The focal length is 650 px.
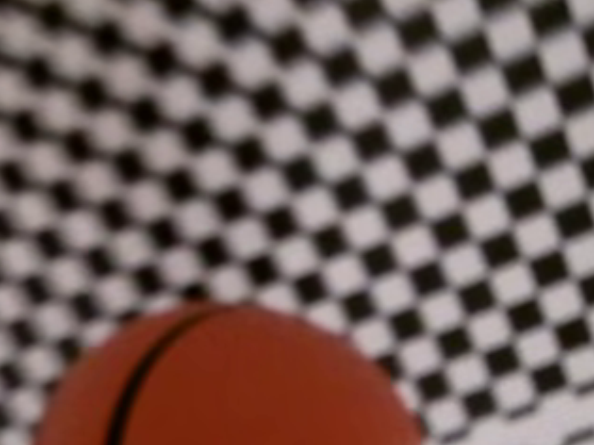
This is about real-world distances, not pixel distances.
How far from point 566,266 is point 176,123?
0.079 m

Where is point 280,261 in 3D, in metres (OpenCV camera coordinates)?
(-0.003, 0.008, 0.128)

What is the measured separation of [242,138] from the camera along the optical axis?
0.393 feet

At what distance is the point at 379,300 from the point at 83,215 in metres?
0.060

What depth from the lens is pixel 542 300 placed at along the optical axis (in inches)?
5.35

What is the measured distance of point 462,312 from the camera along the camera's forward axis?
13.5 cm

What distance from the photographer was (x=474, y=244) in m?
0.131

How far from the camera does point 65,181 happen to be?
117 millimetres

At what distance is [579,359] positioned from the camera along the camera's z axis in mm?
140

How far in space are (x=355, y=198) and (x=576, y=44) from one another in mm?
46

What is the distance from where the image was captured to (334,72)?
0.119 meters

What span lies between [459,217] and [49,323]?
0.083m

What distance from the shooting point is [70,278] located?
125 mm

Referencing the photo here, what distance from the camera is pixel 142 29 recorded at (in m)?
0.111

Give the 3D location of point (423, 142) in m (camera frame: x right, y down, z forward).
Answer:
(0.023, -0.015, 0.124)

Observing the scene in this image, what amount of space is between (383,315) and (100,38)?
0.075 meters

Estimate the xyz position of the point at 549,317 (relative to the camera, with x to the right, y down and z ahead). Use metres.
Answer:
(0.049, 0.018, 0.137)
